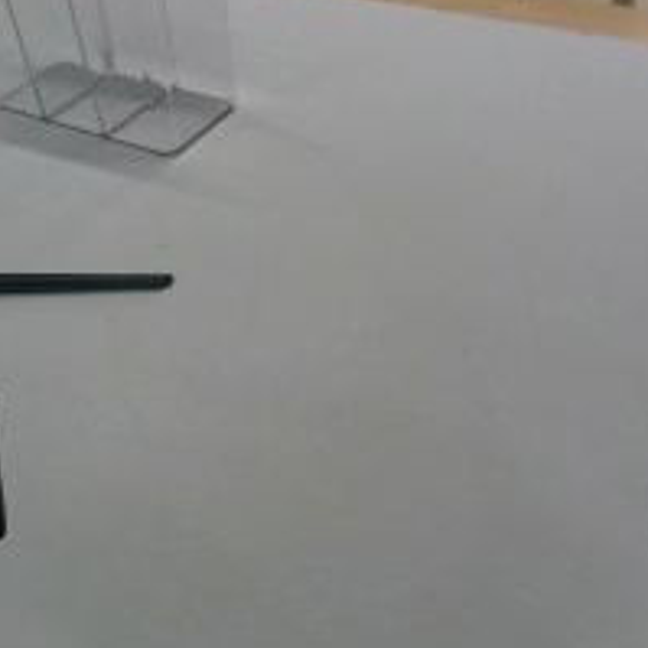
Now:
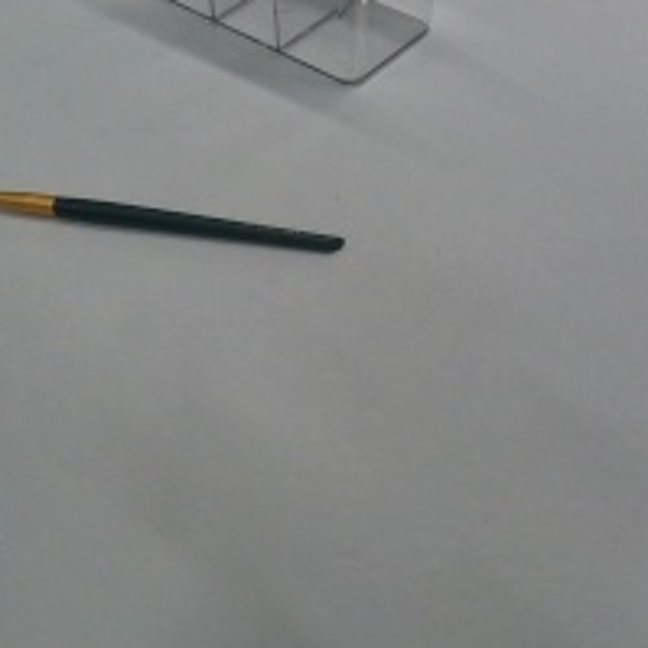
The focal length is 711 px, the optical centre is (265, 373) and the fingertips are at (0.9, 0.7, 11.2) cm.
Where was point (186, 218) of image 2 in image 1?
[27, 277]
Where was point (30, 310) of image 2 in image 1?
out of view
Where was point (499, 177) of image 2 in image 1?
[307, 212]
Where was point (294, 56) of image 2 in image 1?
[119, 139]
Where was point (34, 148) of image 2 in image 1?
out of view
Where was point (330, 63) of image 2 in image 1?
[150, 141]
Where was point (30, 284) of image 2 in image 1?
out of view
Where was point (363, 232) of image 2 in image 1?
[192, 270]
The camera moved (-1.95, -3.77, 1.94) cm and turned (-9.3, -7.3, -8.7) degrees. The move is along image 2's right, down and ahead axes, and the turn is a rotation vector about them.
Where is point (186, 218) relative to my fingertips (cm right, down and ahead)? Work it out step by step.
In image 1: (27, 277)
Lens distortion: small
Without the rotation = (27, 277) rotated by (9.3, 7.3, 8.7) degrees = (143, 132)
Disparity in y = 132 - 218 = -86 px
Pixels from centre = 132 - 373 = -241 px
Depth = (focal length * move down - pixels from centre * move ahead) / disparity = (711 * (-3.77) - (-241) * 1.94) / (-86) = (-2680.47 - (-467.54)) / (-86) = -2212.93 / (-86) = 25.7 cm
Right of the camera = (x - centre x) * depth / focal length = (186 - 265) * 25.7 / 711 = -2.9 cm
Down from the camera = (y - centre y) * depth / focal length = (218 - 373) * 25.7 / 711 = -5.6 cm
Offset = (right, down, depth) - fingertips = (-2.9, -5.6, 25.7) - (0.9, 0.7, 11.2) = (-3.8, -6.3, 14.5) cm
Would closing now pinch that exact spot? no
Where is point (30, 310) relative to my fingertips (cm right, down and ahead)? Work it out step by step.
In image 1: out of view, so can't triangulate
Estimated depth: about 24.7 cm
Right of the camera = (x - centre x) * depth / focal length = (30 - 265) * 24.7 / 711 = -8.2 cm
Down from the camera = (y - centre y) * depth / focal length = (310 - 373) * 24.7 / 711 = -2.2 cm
Offset = (right, down, depth) - fingertips = (-8.2, -2.2, 24.7) - (0.9, 0.7, 11.2) = (-9.1, -2.9, 13.5) cm
Would closing now pinch that exact spot? no
